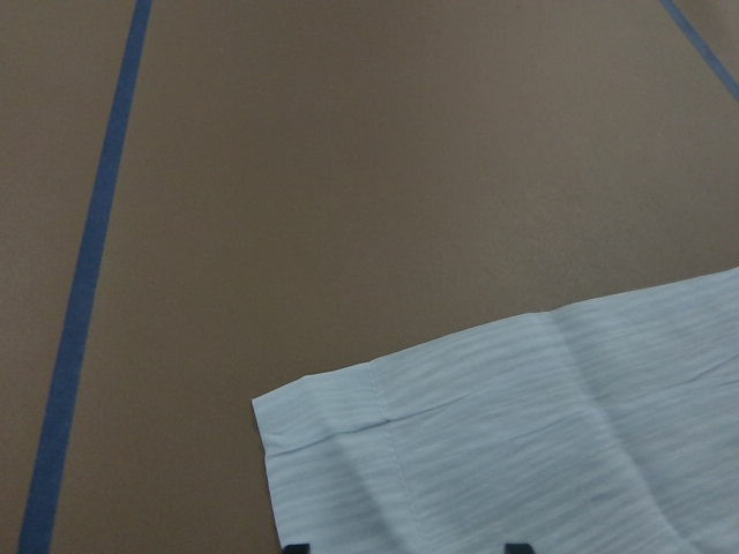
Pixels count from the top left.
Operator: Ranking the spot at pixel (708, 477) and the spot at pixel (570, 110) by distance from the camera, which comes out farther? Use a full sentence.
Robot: As for the spot at pixel (708, 477) and the spot at pixel (570, 110), the farther away is the spot at pixel (570, 110).
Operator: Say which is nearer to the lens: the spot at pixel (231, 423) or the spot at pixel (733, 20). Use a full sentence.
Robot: Of the spot at pixel (231, 423) and the spot at pixel (733, 20), nearest the camera position is the spot at pixel (231, 423).
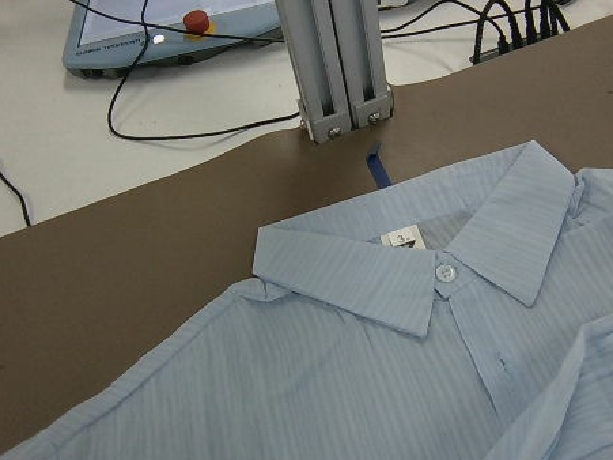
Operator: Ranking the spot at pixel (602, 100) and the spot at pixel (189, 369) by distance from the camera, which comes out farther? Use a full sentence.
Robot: As for the spot at pixel (602, 100) and the spot at pixel (189, 369), the farther away is the spot at pixel (602, 100).
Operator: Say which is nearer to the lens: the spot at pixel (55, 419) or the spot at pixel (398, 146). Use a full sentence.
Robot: Of the spot at pixel (55, 419) and the spot at pixel (398, 146), nearest the camera position is the spot at pixel (55, 419).
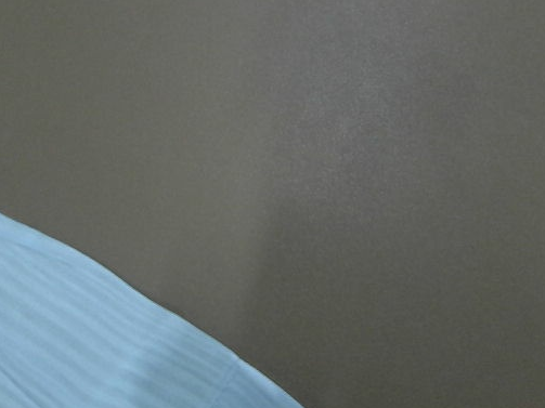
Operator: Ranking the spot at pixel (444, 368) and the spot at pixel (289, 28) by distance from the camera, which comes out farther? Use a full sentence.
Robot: As for the spot at pixel (444, 368) and the spot at pixel (289, 28), the farther away is the spot at pixel (289, 28).
